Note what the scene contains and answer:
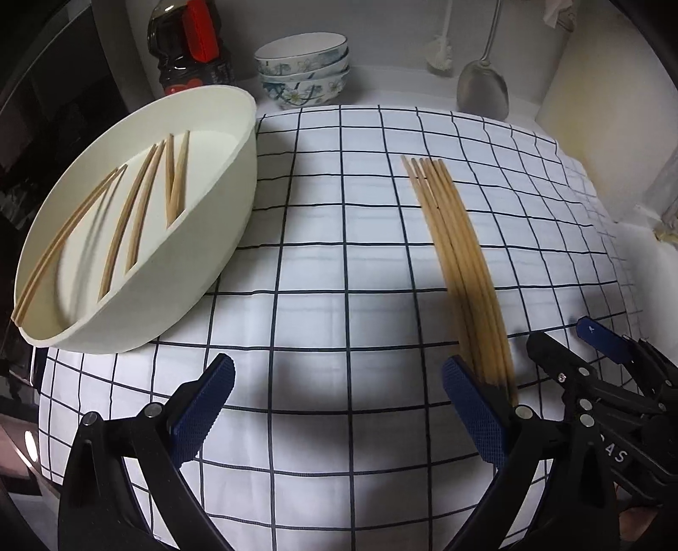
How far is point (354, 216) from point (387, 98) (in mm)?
259

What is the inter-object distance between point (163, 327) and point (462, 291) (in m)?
0.205

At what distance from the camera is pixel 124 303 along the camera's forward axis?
0.093 meters

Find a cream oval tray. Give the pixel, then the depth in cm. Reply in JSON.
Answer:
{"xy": [204, 242], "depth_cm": 12.7}

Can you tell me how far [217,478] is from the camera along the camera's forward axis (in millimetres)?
113

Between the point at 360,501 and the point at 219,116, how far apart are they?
34.5 cm

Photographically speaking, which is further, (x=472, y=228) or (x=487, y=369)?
(x=472, y=228)

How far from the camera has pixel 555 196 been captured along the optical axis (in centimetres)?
22.7

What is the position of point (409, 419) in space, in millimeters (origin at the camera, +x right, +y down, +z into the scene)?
(41, 81, 135)

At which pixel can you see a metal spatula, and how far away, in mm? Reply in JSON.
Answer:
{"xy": [483, 85], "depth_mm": 238}

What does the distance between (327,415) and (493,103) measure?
16.65 inches

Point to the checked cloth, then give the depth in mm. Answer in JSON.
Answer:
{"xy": [339, 254], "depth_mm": 185}

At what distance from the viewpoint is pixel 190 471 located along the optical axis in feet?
0.369

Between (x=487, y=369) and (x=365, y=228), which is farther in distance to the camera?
(x=365, y=228)

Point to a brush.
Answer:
(439,51)

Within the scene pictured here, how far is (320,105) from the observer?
0.269 meters

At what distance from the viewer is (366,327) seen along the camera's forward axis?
0.531 feet

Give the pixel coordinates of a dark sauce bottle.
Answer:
(189, 47)

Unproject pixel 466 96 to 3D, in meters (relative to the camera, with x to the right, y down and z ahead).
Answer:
(0.177, -0.261, 0.261)

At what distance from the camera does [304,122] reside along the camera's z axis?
252mm

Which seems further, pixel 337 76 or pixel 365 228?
pixel 337 76

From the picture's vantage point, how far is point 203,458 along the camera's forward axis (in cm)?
11.8
